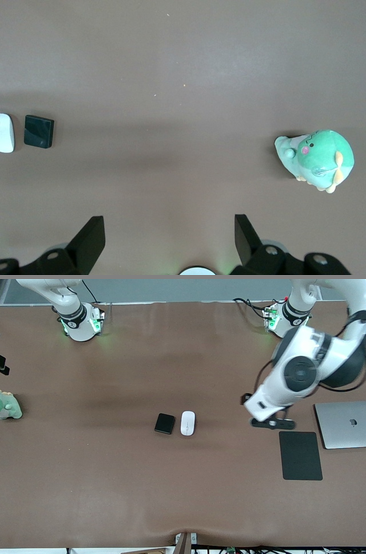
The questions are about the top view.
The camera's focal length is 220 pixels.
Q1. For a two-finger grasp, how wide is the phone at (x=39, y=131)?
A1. About 0.079 meters.

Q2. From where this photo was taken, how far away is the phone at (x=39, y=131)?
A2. About 0.613 meters.

